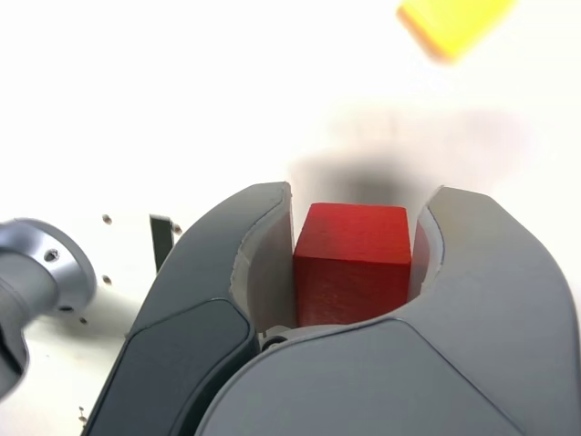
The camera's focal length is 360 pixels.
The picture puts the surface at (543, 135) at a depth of 220 mm.
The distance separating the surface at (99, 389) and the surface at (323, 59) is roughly 429 mm.
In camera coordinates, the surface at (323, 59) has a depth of 223 mm.
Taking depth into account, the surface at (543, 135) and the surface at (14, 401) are 632 mm apart.
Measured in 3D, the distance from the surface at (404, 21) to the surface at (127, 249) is 277 mm.
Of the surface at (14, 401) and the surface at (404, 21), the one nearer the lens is the surface at (404, 21).
